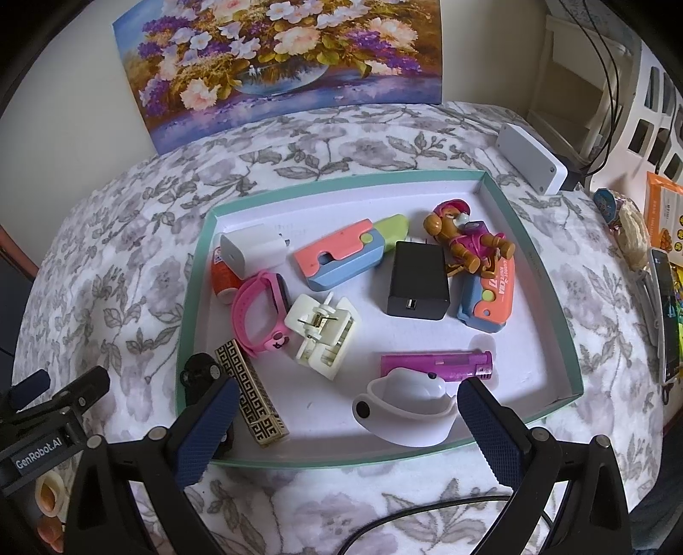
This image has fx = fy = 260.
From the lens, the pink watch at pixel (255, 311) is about 21 centimeters away.
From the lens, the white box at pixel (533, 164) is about 23 centimeters away.
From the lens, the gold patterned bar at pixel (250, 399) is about 16 centimeters away.
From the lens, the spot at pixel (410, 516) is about 13 centimeters away.
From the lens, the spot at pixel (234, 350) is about 18 centimeters away.
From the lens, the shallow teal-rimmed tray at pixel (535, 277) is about 18 centimeters away.
